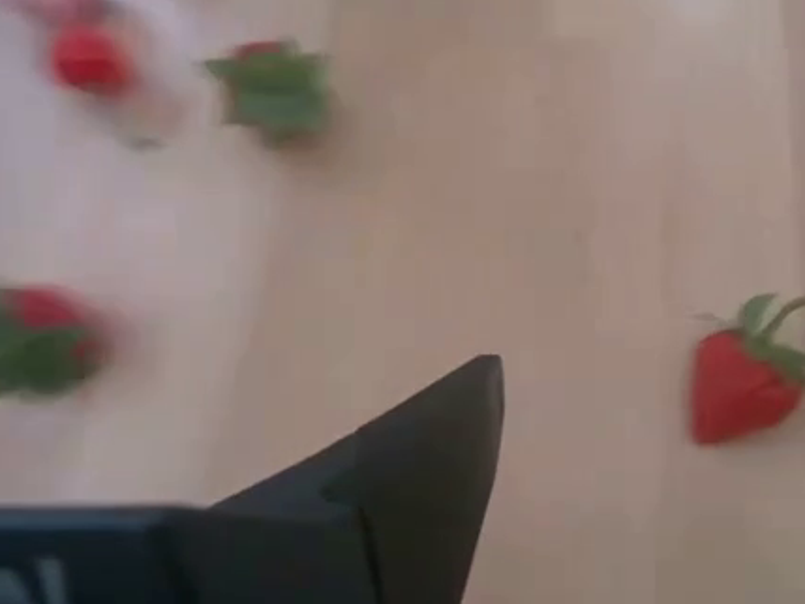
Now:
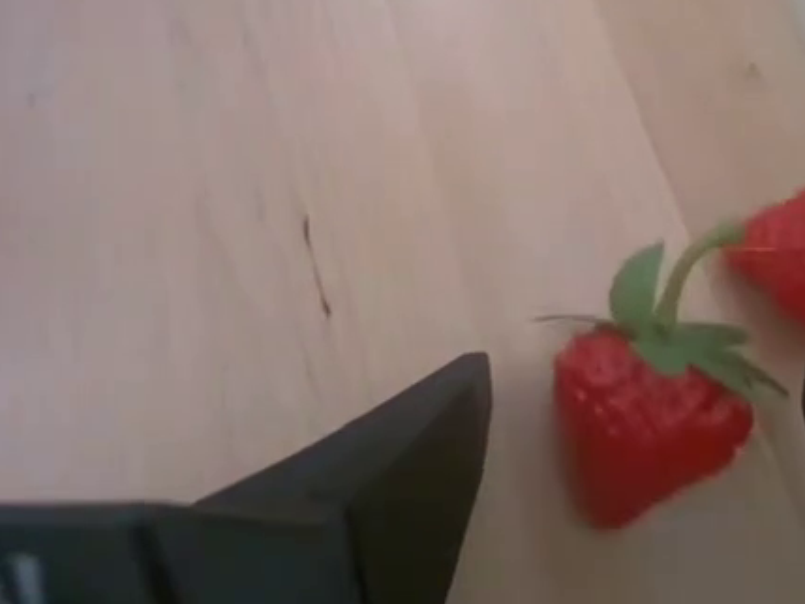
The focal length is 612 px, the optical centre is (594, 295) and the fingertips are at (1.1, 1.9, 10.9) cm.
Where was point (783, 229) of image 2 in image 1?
out of view
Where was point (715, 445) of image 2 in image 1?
[772, 409]
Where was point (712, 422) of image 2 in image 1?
[770, 396]
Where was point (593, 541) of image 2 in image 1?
[691, 450]
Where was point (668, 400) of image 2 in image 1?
[750, 377]
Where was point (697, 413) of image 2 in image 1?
[763, 389]
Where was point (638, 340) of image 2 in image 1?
[744, 342]
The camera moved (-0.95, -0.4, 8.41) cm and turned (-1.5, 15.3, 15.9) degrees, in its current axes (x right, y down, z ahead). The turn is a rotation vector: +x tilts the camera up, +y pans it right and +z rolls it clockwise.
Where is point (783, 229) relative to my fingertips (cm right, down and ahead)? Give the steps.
Match in image 1: out of view, so can't triangulate
Estimated depth ~ 11.3 cm
Right of the camera = (x - centre x) * depth / focal length = (783 - 594) * 11.3 / 612 = 3.5 cm
Down from the camera = (y - centre y) * depth / focal length = (229 - 295) * 11.3 / 612 = -1.2 cm
From the fingertips = (right, down, depth) - fingertips = (3.5, -1.2, 11.3) - (1.1, 1.9, 10.9) = (2.4, -3.1, 0.4) cm
Is that point where the fingertips would close? no
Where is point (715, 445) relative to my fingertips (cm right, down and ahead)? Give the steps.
Match in image 1: (772, 409)
Lens distortion: small
With the camera's turn undone = (772, 409) rotated by (1.5, -15.3, -15.9) degrees = (626, 359)
Shift in x = 626 - 715 = -89 px
Pixels from centre = 626 - 594 = 32 px
Depth = (focal length * move right - pixels from centre * move ahead) / shift = (612 * (-0.95) - 32 * 8.41) / (-89) = (-581.4 - 269.12) / (-89) = -850.52 / (-89) = 9.6 cm
Right of the camera = (x - centre x) * depth / focal length = (715 - 594) * 9.6 / 612 = 1.9 cm
Down from the camera = (y - centre y) * depth / focal length = (445 - 295) * 9.6 / 612 = 2.4 cm
From the fingertips = (right, down, depth) - fingertips = (1.9, 2.4, 9.6) - (1.1, 1.9, 10.9) = (0.8, 0.5, -1.3) cm
Is that point where the fingertips would close? yes
